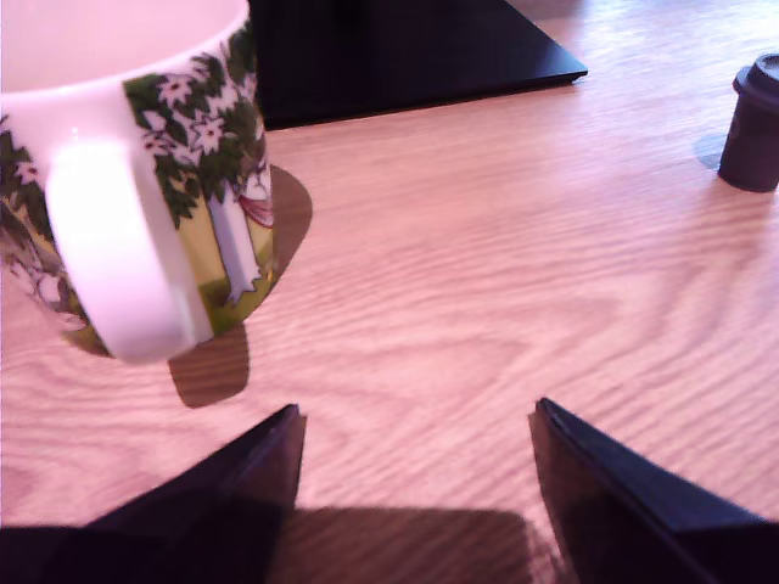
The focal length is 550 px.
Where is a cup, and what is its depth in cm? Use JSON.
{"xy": [135, 184], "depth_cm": 10.4}
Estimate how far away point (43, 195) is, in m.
0.11
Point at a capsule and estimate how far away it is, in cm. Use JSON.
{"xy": [755, 125], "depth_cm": 19.6}
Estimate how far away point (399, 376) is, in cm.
15.3
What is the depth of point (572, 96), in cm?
27.3
